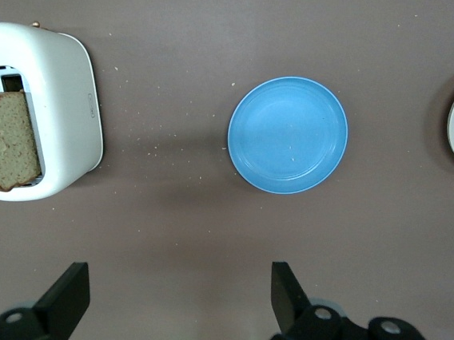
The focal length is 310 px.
Given the tan bread slice near <0, 144> and the blue plate, return the one farther from the camera.
the blue plate
Let's figure out how wide the blue plate is. (in centimetres)
19.8 cm
Q: distance between the blue plate near <288, 128> and the toaster near <0, 57>, in centimetres?
42.5 cm
